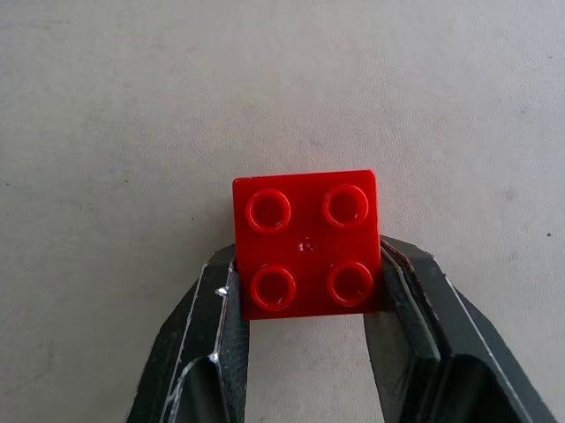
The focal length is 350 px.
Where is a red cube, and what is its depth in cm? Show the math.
Pixel: (309, 247)
Endpoints: (235, 249), (379, 240)
Apparent span = √((379 - 235)² + (249 - 240)²) = 144 px
True span ≈ 3.2 cm
Depth = focal length × true span / apparent span = 350 × 3.2 / 144 = 7.8 cm
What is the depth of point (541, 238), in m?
0.111
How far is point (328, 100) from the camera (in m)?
0.114
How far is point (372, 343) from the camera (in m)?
0.084
